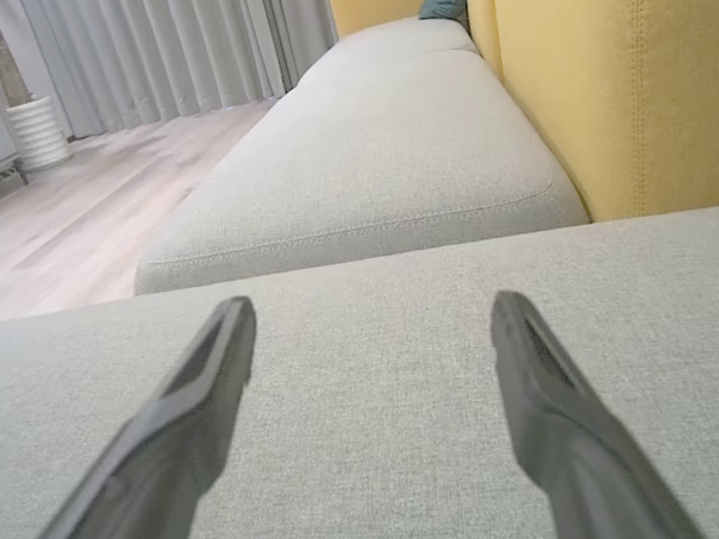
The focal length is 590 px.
how far away is pixel (689,248) from the camera in this shot
[1] 18.1 cm
[2] 38.8 cm
[3] 177.3 cm
[4] 82.9 cm
[2] 38.8 cm

What's the camera's distance to pixel (272,389)?
[1] 58.7 cm
[2] 101.2 cm
[3] 34.0 cm
[3] 34.0 cm

Compare pixel (304,442) with pixel (223,268): which one is closer to the camera?
[1] pixel (223,268)
[2] pixel (304,442)
[2] pixel (304,442)

Now determine: pixel (316,113) or pixel (431,270), which is farther from the camera?
[1] pixel (431,270)
[2] pixel (316,113)
[2] pixel (316,113)

the camera and pixel (225,231) more than 57 cm apart?
[1] Yes
[2] No
[1] Yes

